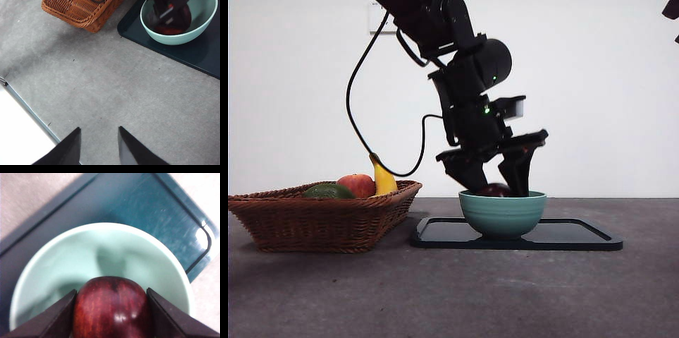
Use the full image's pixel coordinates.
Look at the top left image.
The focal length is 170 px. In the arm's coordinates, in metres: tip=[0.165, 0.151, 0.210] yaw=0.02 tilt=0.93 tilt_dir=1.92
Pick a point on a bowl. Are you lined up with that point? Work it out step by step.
Bowl: pixel (200, 31)
Going straight down, the gripper lands at: (146, 161)
Gap right in the picture ≈ 0.115 m
Gap up in the picture ≈ 0.182 m
Picture right, in the arm's axes = (cos(yaw), sin(yaw)) = (cos(0.02), sin(0.02)) = (1.000, 0.020)
Picture up, in the arm's axes = (-sin(yaw), cos(yaw)) = (-0.020, 1.000)
Move = gap right × picture right + gap up × picture up = 0.115 × (1.000, 0.020) + 0.182 × (-0.020, 1.000) = (0.111, 0.184) m
New position = tip + move = (0.165, 0.151) + (0.111, 0.184) = (0.276, 0.335) m
Length of the move = √(0.111² + 0.184²) = 0.215 m
Lined up (within 0.02 m)? 0.215 ≥ 0.02, so no
